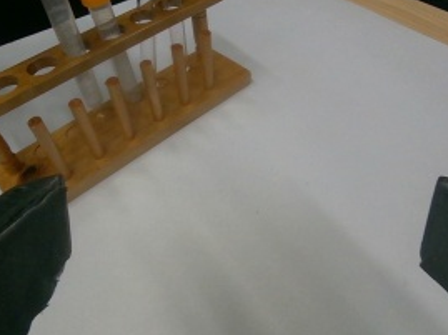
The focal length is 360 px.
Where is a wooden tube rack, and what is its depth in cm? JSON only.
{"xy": [82, 152], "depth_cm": 30.1}
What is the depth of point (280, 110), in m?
0.33
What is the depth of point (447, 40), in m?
0.41
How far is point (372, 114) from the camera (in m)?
0.32
